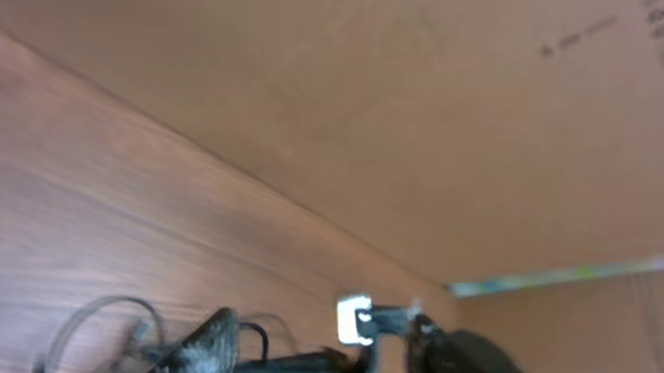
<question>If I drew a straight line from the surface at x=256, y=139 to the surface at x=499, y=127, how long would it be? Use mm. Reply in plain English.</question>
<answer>The straight-line distance between the surface at x=256, y=139 and the surface at x=499, y=127 is 379 millimetres.</answer>
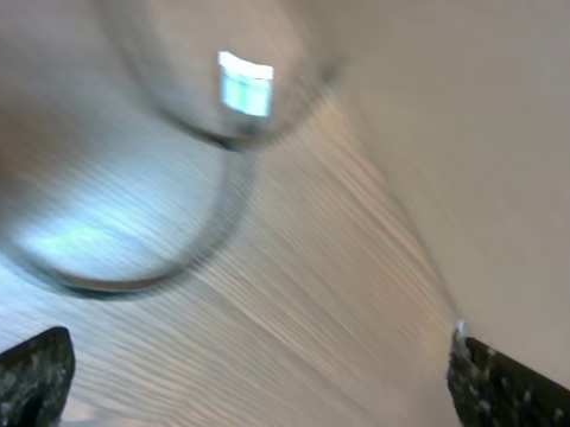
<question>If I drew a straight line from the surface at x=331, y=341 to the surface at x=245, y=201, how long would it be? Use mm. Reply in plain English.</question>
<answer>The straight-line distance between the surface at x=331, y=341 and the surface at x=245, y=201 is 169 millimetres.</answer>
